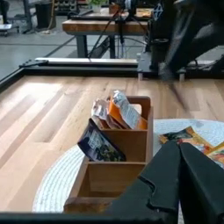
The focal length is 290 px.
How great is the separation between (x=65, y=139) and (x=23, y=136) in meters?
0.071

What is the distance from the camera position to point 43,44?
3.943m

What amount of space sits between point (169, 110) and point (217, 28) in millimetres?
280

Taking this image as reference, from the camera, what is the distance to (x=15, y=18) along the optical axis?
4.593 metres

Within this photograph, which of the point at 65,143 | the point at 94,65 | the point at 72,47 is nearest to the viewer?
the point at 65,143

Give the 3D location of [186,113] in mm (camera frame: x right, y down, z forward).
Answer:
(143, 4, 529)

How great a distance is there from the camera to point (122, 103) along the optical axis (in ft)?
1.311

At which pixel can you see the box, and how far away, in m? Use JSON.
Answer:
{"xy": [112, 163], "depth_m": 0.316}

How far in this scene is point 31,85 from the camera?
2.398ft

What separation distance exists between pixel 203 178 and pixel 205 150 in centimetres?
35.4

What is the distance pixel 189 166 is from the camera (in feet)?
0.264

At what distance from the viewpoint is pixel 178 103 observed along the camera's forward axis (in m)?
0.576

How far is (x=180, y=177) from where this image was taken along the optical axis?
0.259ft

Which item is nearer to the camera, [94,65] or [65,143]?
[65,143]

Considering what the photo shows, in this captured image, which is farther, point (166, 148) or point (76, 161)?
point (76, 161)

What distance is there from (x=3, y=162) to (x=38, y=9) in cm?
410.6

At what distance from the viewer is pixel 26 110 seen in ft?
1.936

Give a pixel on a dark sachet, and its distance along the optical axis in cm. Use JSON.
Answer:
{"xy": [100, 147], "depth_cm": 35.2}

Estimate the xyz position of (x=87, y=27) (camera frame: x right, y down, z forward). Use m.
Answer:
(-0.105, -0.380, 1.309)
